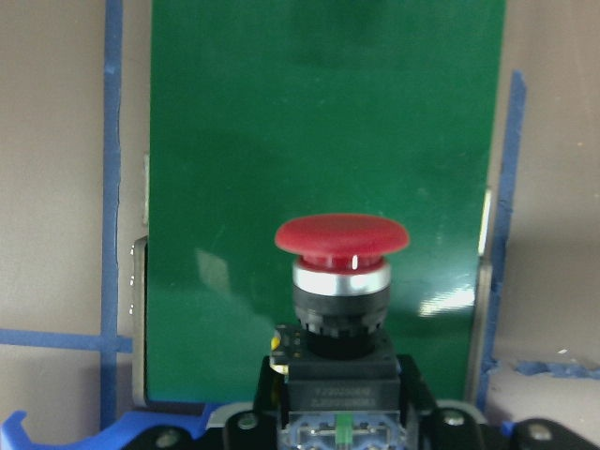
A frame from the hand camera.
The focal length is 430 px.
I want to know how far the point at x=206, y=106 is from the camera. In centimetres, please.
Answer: 18.8 centimetres
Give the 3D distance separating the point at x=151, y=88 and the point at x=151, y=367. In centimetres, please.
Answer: 12.6 centimetres
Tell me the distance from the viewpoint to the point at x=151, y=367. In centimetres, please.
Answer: 20.2 centimetres
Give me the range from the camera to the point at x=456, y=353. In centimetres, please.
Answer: 20.2 centimetres
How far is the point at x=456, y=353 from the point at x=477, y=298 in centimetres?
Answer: 2.8 centimetres
